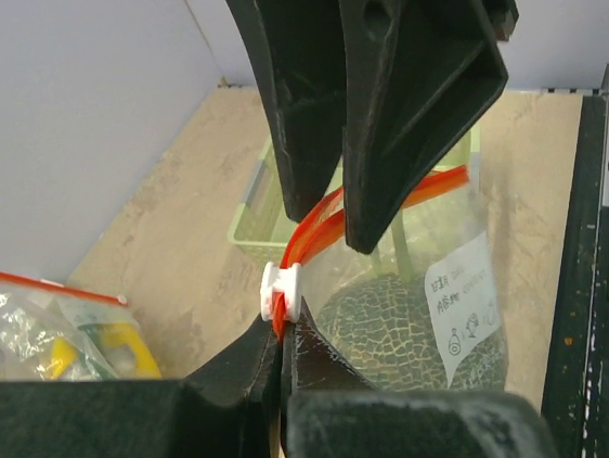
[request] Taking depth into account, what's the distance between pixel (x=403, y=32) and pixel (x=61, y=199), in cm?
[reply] 70.8 cm.
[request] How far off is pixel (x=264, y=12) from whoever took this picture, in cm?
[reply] 13.2 cm.
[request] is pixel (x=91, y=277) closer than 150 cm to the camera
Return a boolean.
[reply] True
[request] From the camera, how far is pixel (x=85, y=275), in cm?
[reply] 69.9 cm.
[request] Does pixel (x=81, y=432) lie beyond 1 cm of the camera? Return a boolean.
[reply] True
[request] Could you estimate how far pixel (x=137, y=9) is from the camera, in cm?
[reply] 75.3 cm.
